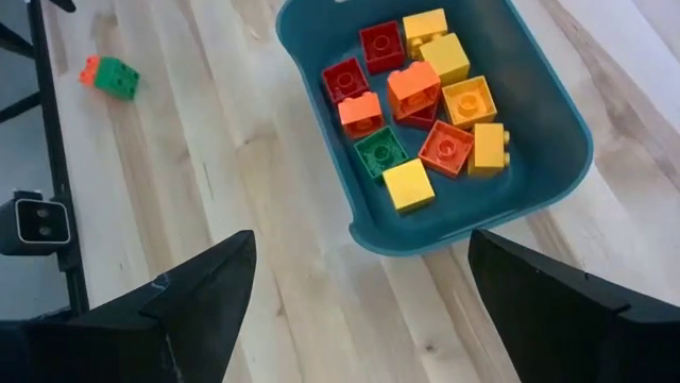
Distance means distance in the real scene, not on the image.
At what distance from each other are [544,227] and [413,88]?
0.462ft

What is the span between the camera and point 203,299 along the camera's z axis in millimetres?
72

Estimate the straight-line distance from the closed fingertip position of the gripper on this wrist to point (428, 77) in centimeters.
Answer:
17.0

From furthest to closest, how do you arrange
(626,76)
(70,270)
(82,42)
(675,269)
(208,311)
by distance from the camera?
(82,42)
(70,270)
(626,76)
(675,269)
(208,311)

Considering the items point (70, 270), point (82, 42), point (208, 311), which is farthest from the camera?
point (82, 42)

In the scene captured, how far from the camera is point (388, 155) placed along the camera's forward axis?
27.1 centimetres

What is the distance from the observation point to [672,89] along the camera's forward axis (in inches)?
9.97

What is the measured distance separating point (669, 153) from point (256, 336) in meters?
0.342

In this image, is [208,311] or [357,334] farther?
[357,334]

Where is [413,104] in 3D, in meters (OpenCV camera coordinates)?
(0.056, -0.062, 0.255)

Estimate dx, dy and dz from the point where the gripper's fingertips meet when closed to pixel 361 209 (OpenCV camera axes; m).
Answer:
(0.007, -0.004, 0.145)

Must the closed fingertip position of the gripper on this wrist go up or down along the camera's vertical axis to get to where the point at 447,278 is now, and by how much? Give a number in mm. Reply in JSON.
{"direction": "down", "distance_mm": 49}

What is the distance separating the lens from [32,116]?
398 millimetres

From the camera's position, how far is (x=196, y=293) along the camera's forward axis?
0.226ft

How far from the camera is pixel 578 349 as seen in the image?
6.7 centimetres

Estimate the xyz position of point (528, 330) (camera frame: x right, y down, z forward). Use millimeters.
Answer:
(45, 33, 81)

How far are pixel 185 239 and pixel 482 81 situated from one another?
287mm

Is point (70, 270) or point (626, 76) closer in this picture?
point (626, 76)

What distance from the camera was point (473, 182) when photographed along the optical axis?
0.266m

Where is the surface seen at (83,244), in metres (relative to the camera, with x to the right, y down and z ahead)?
(-0.255, 0.055, 0.343)

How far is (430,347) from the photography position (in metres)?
0.255

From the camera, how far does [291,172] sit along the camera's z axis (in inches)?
12.15

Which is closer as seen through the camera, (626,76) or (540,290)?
(540,290)

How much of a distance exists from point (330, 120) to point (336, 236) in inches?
3.78

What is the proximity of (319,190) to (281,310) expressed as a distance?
0.342ft

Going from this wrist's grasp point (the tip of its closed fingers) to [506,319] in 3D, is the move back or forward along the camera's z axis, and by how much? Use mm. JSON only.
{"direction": "back", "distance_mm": 20}

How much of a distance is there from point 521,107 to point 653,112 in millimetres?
110
